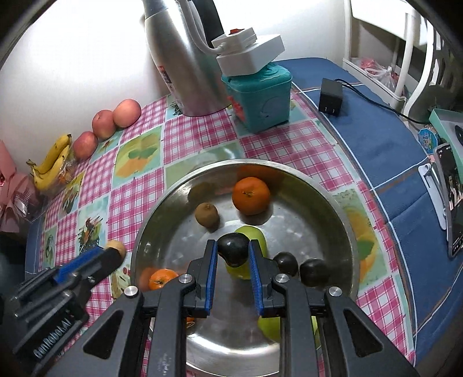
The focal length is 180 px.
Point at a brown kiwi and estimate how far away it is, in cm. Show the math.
Pixel: (206, 214)
Edge pixels: (201, 203), (212, 226)
Apparent size = √((212 - 201)² + (226 - 203)²) = 25 px
Real size ≈ 2.7 cm
Depth = focal length · real size / apparent size = 180 · 2.7 / 25 = 19.4 cm
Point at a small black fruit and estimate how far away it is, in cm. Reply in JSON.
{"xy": [233, 248], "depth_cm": 12.1}
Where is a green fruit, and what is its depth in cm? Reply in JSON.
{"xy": [255, 234], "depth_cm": 15.6}
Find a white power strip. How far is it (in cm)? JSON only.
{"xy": [249, 52], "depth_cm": 14.3}
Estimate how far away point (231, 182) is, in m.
0.20
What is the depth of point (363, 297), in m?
0.13
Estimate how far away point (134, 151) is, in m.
0.30
